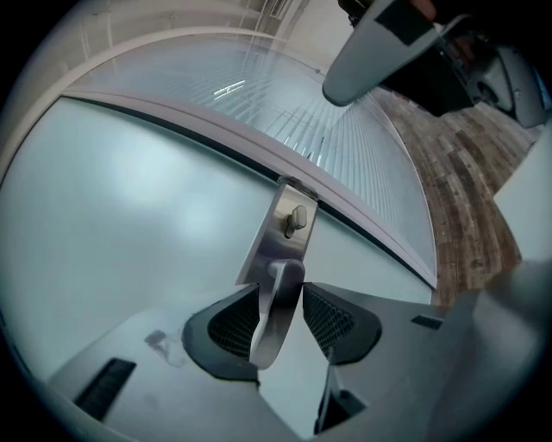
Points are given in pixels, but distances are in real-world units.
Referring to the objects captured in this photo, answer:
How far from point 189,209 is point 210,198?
3.3cm

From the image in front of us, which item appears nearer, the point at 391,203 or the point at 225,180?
the point at 225,180

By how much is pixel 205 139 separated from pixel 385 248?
17.52 inches

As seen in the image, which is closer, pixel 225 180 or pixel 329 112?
pixel 225 180

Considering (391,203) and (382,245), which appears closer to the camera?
(382,245)

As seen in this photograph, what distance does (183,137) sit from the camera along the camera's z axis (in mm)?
172

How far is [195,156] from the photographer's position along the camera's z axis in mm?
174

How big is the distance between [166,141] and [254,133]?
15.2 cm

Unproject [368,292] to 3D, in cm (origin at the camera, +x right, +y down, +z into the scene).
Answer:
(20.9, 16.7, 24.3)

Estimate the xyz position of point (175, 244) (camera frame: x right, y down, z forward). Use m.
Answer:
(-0.130, 0.031, 0.138)

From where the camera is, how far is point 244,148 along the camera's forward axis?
18.0 cm

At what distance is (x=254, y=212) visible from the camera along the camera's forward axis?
0.188 metres

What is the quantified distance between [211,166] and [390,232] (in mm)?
411

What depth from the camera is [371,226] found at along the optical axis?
244 mm

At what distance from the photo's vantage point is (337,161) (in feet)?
0.935

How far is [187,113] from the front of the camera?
0.514ft

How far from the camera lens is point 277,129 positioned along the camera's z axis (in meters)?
0.239
